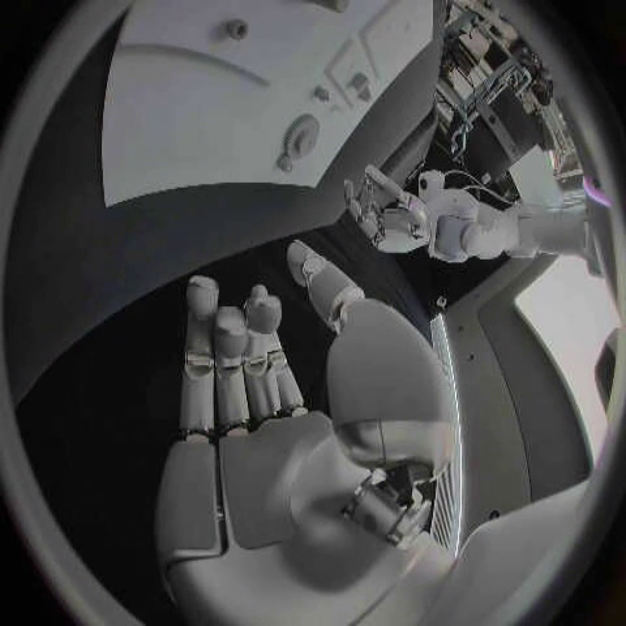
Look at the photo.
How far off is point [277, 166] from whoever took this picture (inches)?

9.3 in

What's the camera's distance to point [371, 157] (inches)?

18.6 in

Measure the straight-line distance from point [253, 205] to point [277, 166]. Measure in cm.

7.1 cm

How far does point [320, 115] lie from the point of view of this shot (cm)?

20.0 cm

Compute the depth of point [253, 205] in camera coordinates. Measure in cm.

27.8 cm

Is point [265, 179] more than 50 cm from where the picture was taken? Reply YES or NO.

NO

